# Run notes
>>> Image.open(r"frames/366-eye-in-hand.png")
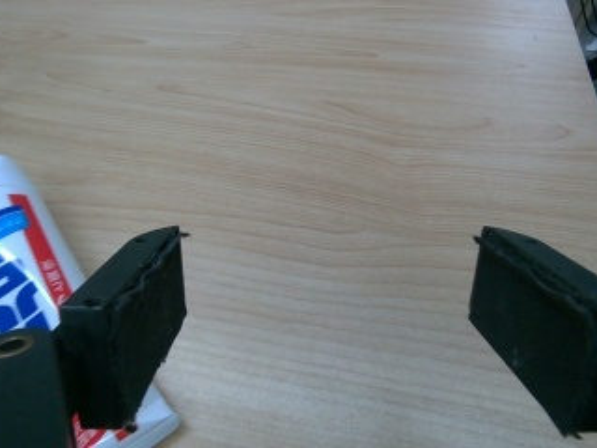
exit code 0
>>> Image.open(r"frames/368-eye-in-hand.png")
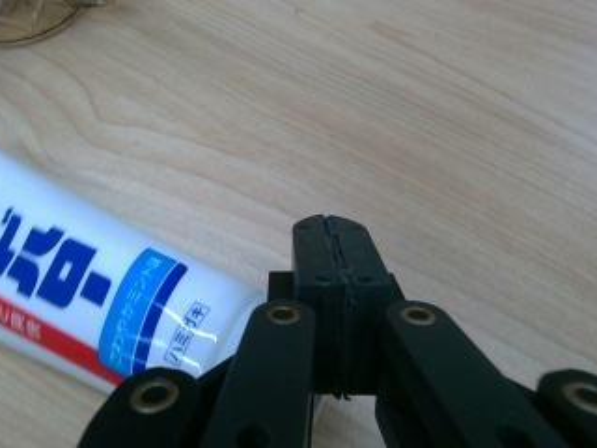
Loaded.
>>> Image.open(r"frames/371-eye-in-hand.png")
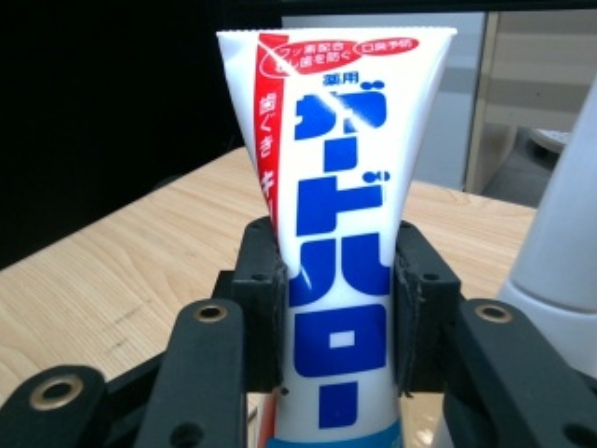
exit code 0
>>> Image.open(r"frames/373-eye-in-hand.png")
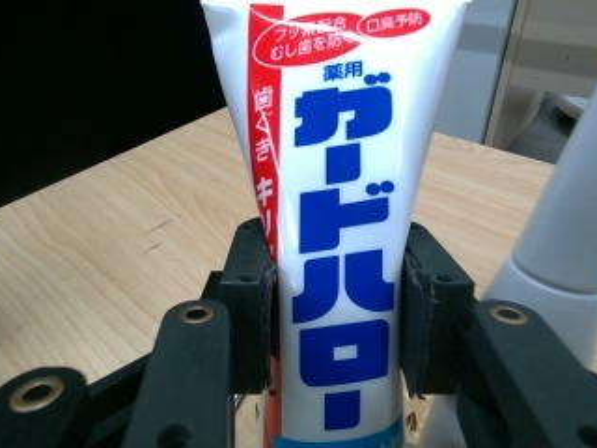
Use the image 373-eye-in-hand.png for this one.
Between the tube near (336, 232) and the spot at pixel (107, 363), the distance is 21.0 cm.
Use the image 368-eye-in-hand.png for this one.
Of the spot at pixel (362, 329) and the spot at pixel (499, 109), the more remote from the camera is the spot at pixel (499, 109).
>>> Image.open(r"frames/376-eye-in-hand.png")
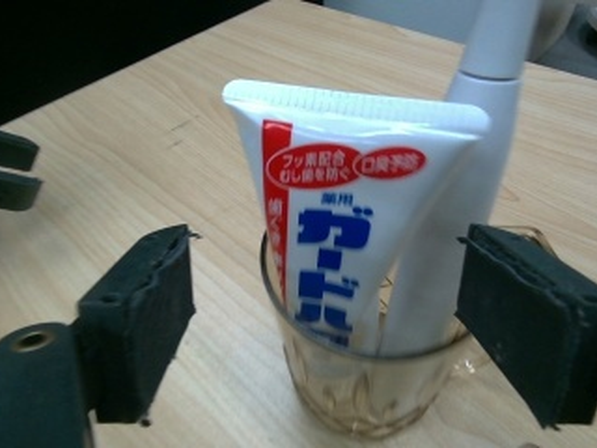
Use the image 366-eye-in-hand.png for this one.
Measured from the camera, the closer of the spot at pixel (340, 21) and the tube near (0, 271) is the tube near (0, 271).
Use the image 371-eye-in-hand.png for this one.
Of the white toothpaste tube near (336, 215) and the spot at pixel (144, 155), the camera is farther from the spot at pixel (144, 155).
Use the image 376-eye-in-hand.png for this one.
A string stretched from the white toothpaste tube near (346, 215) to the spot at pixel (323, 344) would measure 4.9 cm.
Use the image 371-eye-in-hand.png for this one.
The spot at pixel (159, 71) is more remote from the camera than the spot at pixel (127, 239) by 87.4 cm.
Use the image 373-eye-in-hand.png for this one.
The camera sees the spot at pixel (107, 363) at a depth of 23.6 cm.
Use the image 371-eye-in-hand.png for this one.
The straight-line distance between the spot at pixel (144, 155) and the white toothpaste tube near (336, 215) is 131.7 cm.
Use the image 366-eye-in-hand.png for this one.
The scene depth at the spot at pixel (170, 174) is 22.7 cm.
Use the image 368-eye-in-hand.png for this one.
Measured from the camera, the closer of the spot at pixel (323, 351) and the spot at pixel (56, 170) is the spot at pixel (323, 351).
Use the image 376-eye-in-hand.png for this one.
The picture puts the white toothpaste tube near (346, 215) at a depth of 11.3 cm.
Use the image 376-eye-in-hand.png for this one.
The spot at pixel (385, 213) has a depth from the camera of 11.1 cm.
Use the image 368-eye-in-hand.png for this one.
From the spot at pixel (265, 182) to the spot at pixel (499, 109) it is 10.2 cm.
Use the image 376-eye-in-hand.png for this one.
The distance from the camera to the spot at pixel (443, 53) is 42.2 cm.
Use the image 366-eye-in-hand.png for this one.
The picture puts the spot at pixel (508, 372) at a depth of 15.7 cm.
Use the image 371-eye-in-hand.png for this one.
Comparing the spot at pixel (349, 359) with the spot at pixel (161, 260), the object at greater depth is the spot at pixel (161, 260).
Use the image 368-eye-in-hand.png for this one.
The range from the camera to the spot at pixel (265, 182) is 15.4 cm.
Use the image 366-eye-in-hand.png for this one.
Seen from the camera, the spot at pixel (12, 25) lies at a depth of 34.1 cm.
